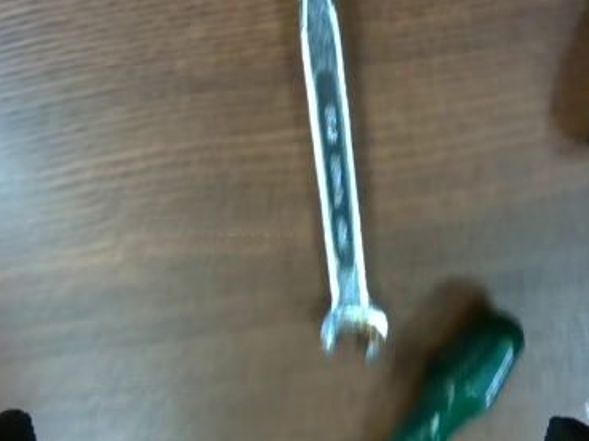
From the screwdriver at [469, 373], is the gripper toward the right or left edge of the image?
Left

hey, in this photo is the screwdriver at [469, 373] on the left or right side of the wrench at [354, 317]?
Right

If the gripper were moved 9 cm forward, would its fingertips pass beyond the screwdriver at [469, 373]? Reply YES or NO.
YES

